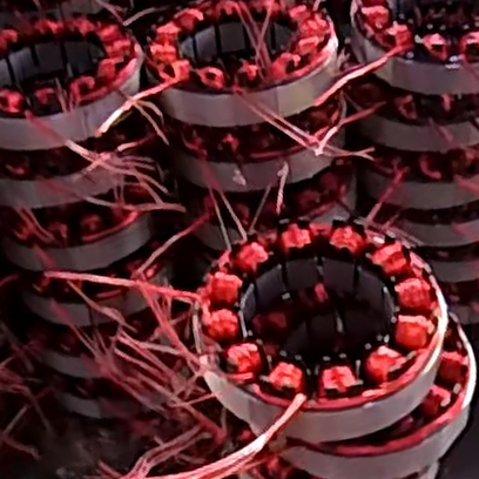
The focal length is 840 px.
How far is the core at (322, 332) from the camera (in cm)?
31.1
